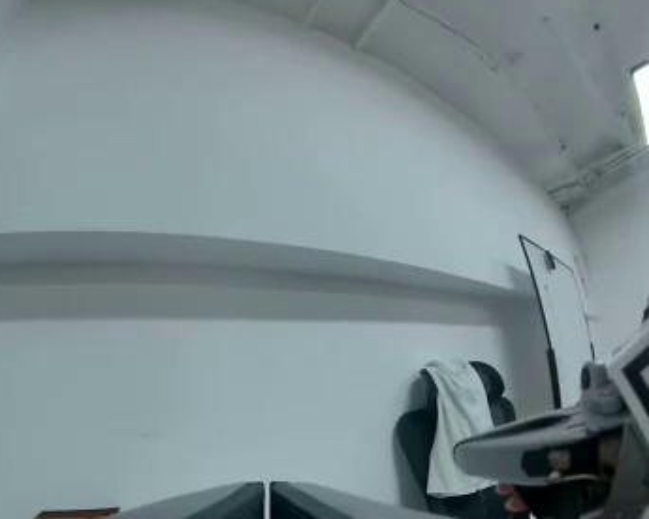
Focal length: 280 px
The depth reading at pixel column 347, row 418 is 79.2 cm.
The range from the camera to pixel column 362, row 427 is 80.7 cm.
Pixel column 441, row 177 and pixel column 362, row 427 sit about 120.7 cm from each other.
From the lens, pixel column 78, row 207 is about 48.6 cm away.
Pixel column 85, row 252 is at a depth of 53.8 cm.
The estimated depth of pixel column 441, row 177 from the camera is 143.5 cm.
